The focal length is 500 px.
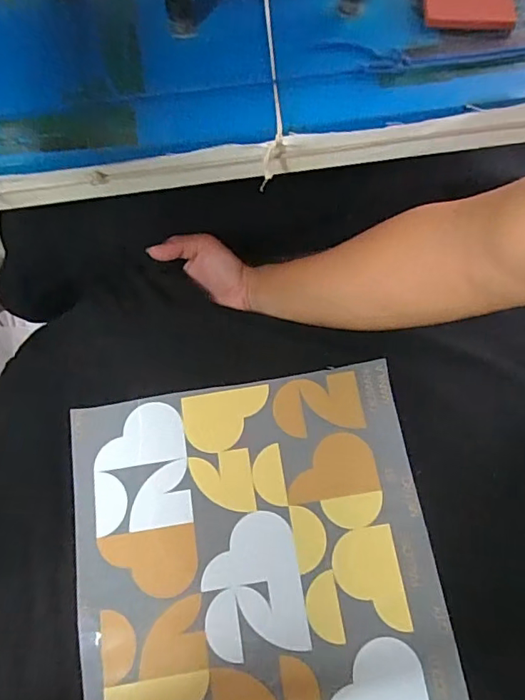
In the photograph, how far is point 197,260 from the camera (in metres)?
0.496

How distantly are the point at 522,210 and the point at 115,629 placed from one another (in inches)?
16.67

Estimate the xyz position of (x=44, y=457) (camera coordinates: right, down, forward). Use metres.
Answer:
(-0.199, 0.100, 0.462)

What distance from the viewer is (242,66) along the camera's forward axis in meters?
0.430

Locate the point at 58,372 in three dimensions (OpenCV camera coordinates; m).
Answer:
(-0.197, 0.023, 0.490)

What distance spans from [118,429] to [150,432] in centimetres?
3.0

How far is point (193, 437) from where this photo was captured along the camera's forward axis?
44.2 cm

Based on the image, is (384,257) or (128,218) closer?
(384,257)

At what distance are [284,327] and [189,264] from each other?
116 millimetres

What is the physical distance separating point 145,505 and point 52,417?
0.431 feet

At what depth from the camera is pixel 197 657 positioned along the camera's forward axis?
381 mm

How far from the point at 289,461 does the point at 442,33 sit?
1.312 ft

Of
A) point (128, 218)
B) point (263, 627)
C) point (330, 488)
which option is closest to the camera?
point (263, 627)

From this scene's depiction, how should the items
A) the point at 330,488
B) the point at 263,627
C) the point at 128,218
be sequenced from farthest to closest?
the point at 128,218
the point at 330,488
the point at 263,627

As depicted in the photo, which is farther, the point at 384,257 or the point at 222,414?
the point at 222,414

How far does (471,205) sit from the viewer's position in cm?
36.3

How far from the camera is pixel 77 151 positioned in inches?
16.21

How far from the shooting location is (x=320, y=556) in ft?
1.319

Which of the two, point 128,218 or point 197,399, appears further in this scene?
point 128,218

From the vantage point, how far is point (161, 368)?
467 millimetres

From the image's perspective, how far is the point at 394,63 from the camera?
1.402 ft

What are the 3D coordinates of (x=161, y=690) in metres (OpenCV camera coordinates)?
(-0.076, 0.259, 0.372)

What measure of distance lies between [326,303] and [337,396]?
0.084 m
